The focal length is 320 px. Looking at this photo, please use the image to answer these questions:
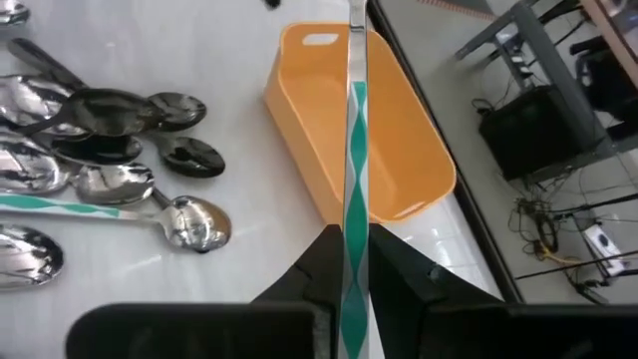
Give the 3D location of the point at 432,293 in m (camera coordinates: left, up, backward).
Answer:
(-0.021, -0.021, -0.061)

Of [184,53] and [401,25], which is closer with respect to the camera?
[184,53]

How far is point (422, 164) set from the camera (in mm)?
359

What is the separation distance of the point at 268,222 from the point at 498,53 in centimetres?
303.9

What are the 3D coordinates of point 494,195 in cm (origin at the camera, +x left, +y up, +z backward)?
(-114.9, -10.0, -211.7)

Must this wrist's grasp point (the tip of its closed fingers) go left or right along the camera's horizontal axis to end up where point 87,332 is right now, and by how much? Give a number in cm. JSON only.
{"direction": "left", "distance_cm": 3.6}

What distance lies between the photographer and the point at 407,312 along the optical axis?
6.6 cm

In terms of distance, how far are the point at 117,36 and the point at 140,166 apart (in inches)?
5.25

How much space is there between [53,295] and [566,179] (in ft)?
9.91

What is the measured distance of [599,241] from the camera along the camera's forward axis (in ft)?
7.30

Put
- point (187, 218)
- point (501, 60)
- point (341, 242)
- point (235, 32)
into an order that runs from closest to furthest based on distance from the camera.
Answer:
point (341, 242) → point (187, 218) → point (235, 32) → point (501, 60)

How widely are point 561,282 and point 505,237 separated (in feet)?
1.90

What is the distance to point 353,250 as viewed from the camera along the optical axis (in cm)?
9.0

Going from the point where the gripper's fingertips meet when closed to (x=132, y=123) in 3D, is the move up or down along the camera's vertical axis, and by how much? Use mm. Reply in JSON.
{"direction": "up", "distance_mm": 64}

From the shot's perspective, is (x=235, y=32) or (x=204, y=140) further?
(x=235, y=32)

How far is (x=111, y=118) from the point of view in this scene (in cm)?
24.0

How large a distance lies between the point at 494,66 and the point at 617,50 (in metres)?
0.81

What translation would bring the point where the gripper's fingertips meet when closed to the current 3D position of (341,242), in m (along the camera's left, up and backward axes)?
(0.005, 0.002, 0.021)

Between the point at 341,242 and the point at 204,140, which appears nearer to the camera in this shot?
the point at 341,242

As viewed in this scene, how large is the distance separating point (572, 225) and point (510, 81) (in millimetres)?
1187

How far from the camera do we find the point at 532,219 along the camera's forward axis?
223.5cm

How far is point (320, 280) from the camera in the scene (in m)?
0.07

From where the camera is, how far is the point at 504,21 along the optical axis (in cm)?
239.6

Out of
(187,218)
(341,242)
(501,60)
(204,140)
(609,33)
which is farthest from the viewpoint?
(501,60)

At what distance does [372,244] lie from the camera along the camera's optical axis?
90 mm

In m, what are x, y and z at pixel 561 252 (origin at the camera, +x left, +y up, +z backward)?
(-1.673, -0.501, -2.214)

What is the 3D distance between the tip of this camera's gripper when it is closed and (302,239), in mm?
205
